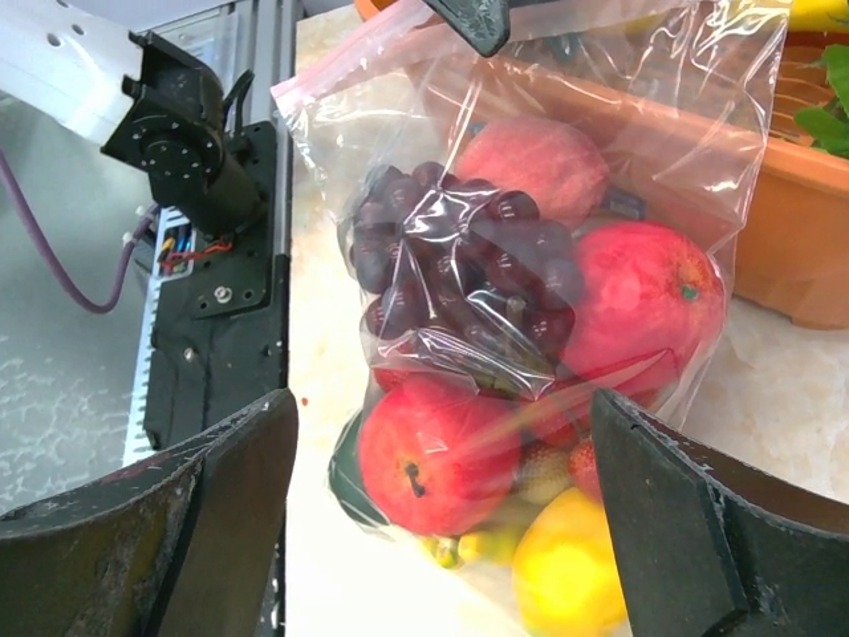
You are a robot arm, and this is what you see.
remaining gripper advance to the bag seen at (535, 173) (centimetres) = 10.8
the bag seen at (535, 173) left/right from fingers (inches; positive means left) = -1.3
